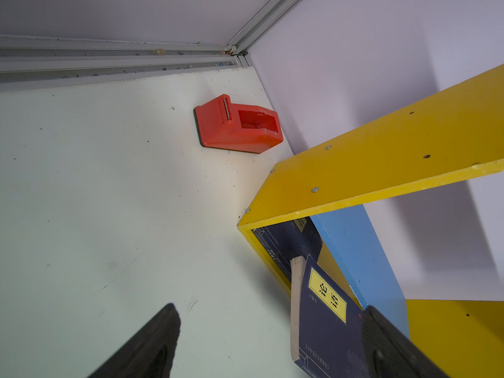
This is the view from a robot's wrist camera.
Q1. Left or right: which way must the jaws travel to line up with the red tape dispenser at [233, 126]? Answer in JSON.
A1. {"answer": "left"}

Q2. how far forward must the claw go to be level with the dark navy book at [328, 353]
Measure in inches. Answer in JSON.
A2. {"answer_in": 3.6}

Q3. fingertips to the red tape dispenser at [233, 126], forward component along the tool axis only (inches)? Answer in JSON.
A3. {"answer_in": 10.6}

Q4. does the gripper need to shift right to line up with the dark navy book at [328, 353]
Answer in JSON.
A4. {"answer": true}

